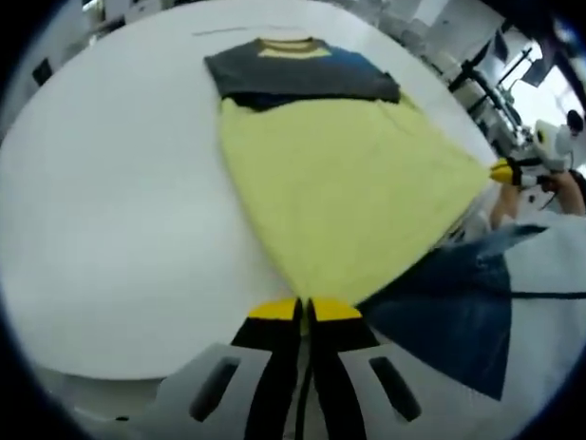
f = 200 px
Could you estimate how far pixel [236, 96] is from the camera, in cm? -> 20.1
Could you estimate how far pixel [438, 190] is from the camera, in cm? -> 19.9
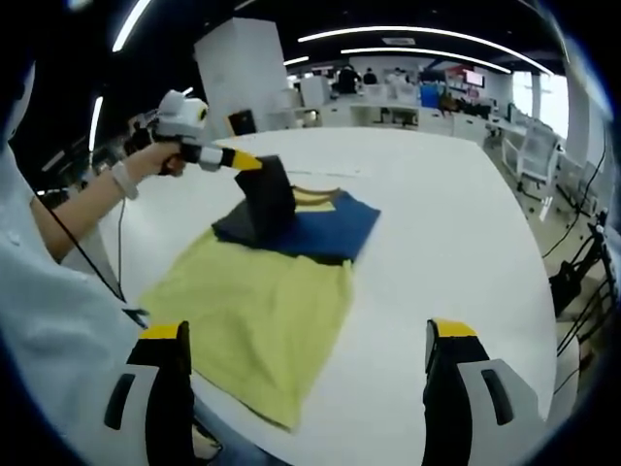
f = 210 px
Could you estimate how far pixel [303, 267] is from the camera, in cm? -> 31.2
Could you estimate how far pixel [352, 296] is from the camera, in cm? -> 25.9
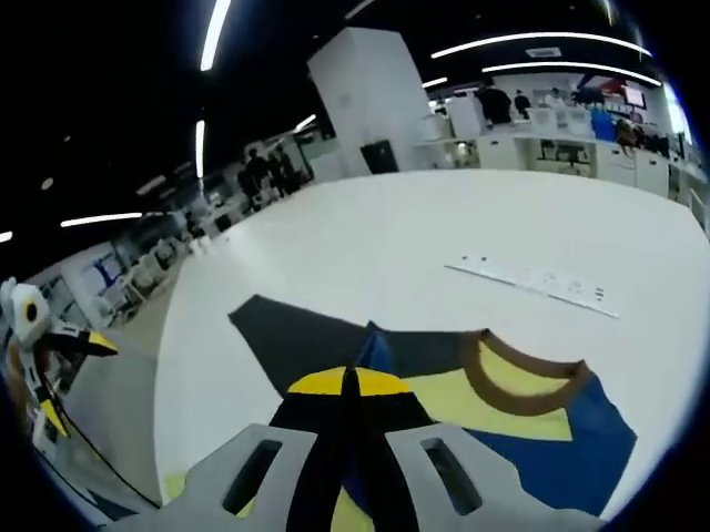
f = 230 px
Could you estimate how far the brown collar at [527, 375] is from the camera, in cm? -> 15.7
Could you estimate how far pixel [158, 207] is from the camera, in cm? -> 394.9
